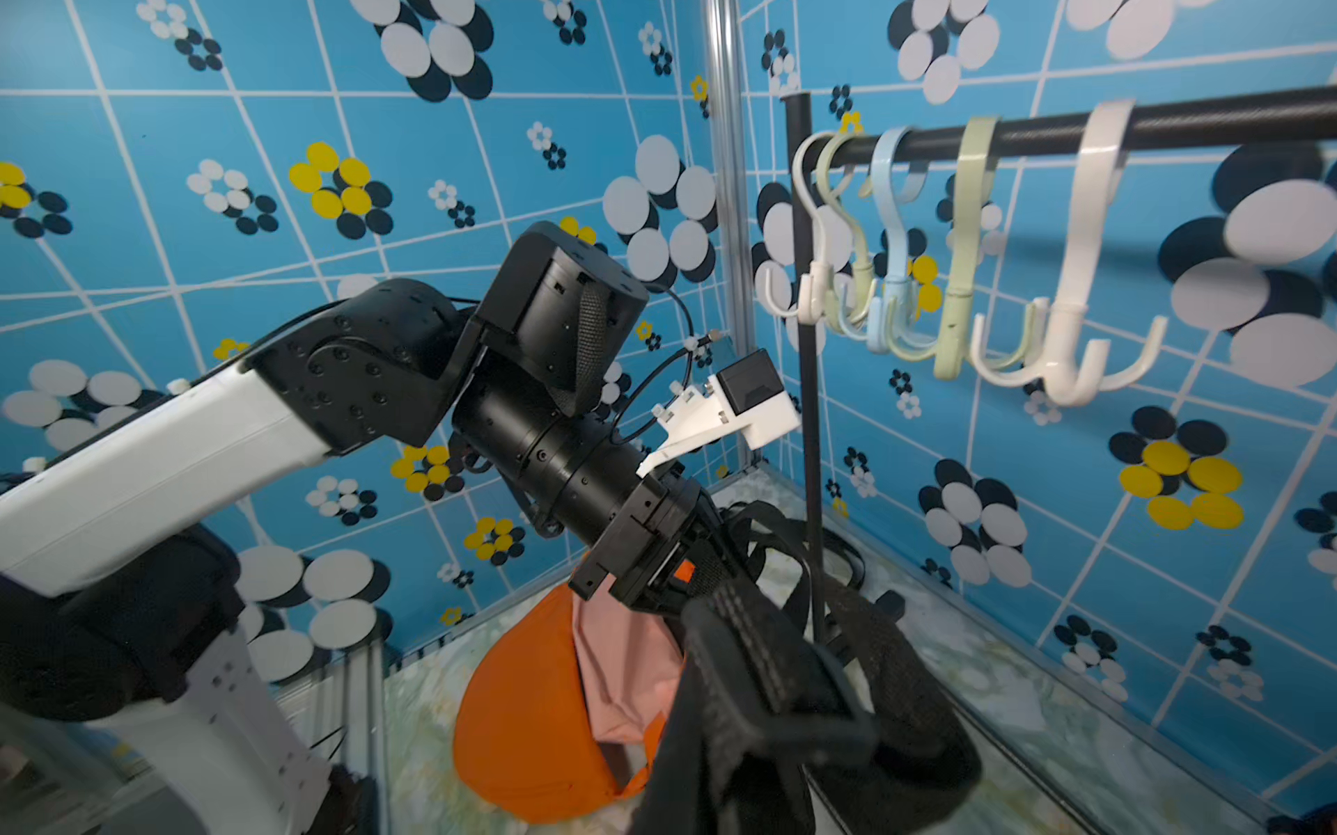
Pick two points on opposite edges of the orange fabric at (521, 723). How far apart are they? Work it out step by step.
True span ≈ 16.6 cm
Edge pixels: (453, 754), (583, 696)
Span in pixels = √((583 - 453)² + (754 - 696)²) = 142 px
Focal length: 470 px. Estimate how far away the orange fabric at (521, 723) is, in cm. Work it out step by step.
Depth = focal length × true span / span in pixels = 470 × 16.6 / 142 = 54.9 cm
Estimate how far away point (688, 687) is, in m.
0.077
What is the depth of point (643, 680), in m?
0.571
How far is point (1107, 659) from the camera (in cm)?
54.5
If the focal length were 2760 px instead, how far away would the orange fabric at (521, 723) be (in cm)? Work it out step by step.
Depth = focal length × true span / span in pixels = 2760 × 16.6 / 142 = 322.6 cm
